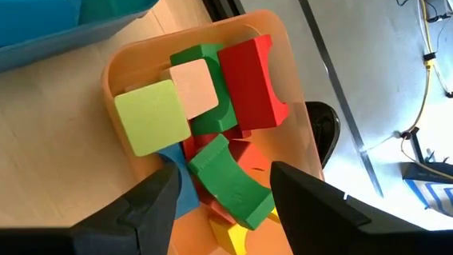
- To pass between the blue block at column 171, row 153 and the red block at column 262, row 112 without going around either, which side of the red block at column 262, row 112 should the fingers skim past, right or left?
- Left.
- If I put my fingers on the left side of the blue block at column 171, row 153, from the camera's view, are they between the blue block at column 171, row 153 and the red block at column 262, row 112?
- No.
